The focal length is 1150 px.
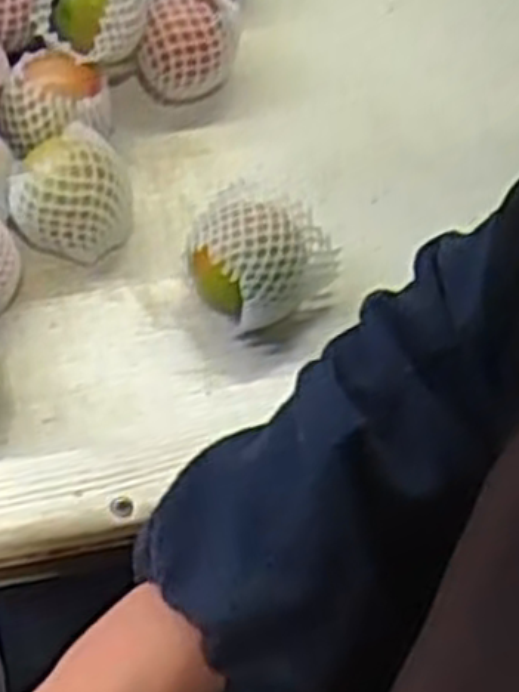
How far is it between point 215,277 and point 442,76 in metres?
0.211

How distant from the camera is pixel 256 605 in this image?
40.6 cm

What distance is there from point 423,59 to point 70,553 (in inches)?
14.19

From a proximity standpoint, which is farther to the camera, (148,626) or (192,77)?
(192,77)

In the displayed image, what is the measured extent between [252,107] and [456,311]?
270 millimetres

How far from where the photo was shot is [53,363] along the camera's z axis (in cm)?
57.0

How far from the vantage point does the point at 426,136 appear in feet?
2.180

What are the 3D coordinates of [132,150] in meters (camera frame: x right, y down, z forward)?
(-0.070, -0.106, 0.646)

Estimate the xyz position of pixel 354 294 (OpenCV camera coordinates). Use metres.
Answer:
(0.048, -0.025, 0.607)

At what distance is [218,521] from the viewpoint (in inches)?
16.60

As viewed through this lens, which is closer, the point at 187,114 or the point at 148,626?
the point at 148,626

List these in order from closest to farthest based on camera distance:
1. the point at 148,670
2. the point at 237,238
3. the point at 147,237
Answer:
the point at 148,670, the point at 237,238, the point at 147,237

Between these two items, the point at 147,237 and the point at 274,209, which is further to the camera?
the point at 147,237

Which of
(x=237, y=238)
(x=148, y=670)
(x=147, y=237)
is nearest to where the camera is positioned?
(x=148, y=670)

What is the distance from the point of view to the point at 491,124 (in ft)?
2.186

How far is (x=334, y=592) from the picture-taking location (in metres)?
0.413

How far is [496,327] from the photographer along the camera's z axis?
40.5cm

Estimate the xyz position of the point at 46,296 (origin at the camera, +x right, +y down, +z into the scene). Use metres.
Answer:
(-0.109, -0.025, 0.590)

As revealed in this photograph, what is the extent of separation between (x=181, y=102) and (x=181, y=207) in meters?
0.069

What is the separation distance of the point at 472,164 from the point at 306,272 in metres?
0.136

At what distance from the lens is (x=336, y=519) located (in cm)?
41.7

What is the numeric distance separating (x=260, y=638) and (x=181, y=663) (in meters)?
0.033

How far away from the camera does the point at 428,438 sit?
43.6cm
